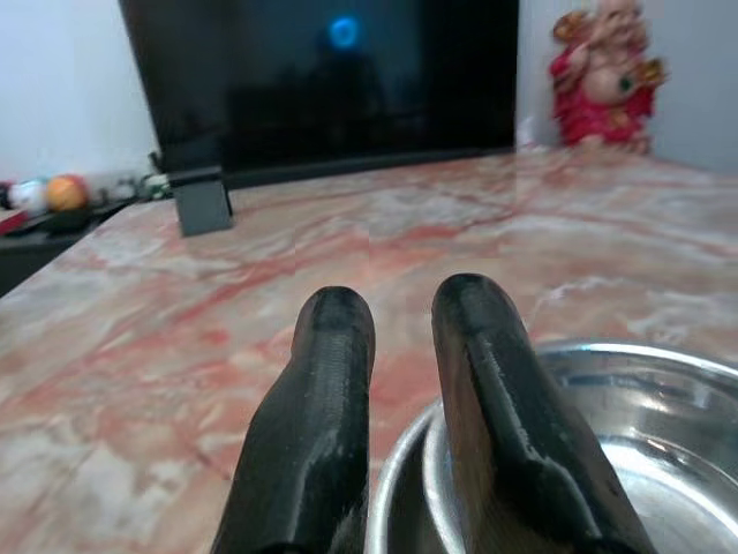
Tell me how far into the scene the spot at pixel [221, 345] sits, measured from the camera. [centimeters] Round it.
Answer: Roughly 35 cm
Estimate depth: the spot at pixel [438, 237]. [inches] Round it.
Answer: Roughly 20 in
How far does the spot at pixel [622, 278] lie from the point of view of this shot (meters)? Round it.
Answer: Roughly 0.38 m
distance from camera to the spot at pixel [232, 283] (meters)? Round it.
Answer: Roughly 0.45 m
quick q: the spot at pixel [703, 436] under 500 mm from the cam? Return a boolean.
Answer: True
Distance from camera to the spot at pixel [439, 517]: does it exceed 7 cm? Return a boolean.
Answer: True
